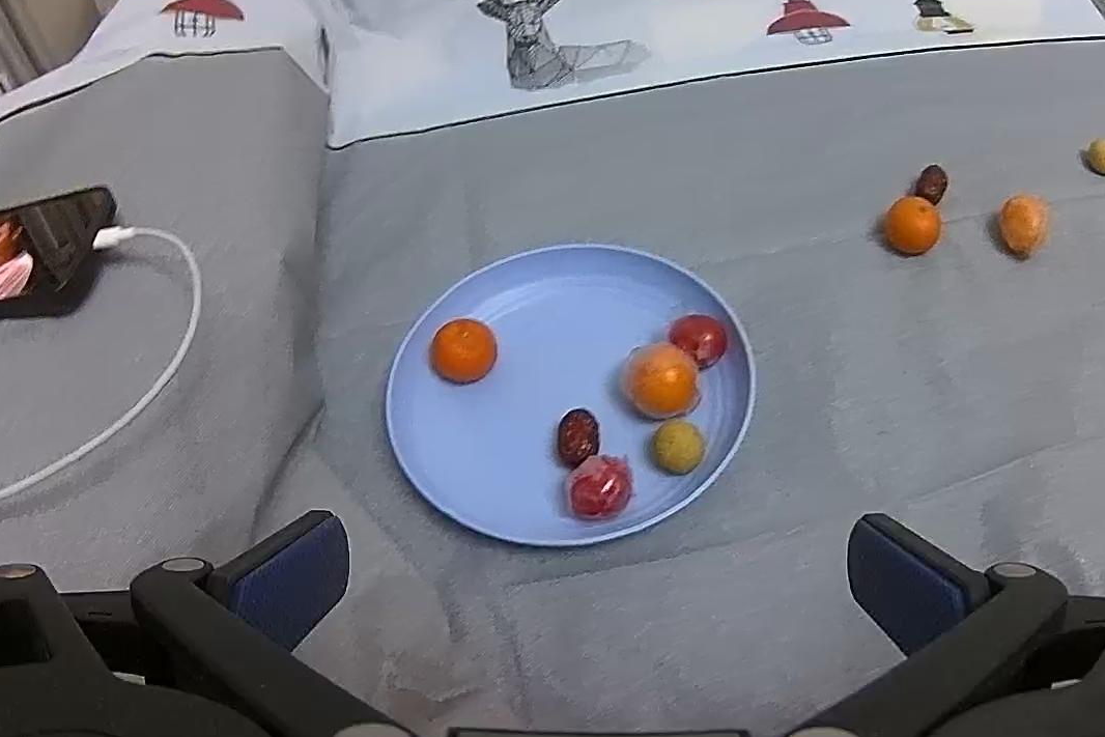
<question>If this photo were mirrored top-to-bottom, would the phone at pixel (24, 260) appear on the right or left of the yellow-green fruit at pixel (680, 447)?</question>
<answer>left</answer>
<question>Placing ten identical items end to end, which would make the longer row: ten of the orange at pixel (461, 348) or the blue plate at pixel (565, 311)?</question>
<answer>the blue plate</answer>
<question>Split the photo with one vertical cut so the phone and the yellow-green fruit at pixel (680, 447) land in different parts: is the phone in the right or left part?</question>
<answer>left</answer>
